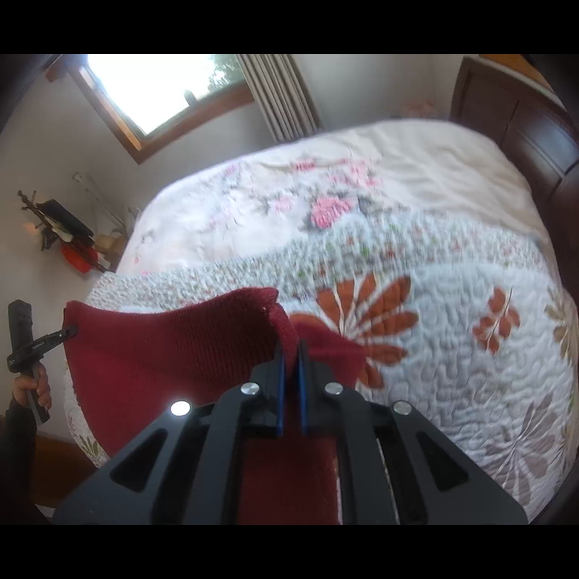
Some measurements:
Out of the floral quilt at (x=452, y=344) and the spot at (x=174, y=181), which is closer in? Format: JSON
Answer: {"value": "floral quilt at (x=452, y=344)"}
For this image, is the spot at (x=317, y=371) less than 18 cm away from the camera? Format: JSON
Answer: {"value": true}
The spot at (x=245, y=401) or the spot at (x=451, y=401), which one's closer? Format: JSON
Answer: {"value": "spot at (x=245, y=401)"}
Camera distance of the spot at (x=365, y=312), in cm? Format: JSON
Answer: {"value_cm": 25.7}
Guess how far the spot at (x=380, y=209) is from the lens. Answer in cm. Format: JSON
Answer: {"value_cm": 50.6}
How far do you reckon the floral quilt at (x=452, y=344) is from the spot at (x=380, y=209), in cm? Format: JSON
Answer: {"value_cm": 41.0}
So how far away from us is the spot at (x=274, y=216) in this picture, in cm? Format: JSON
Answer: {"value_cm": 69.2}
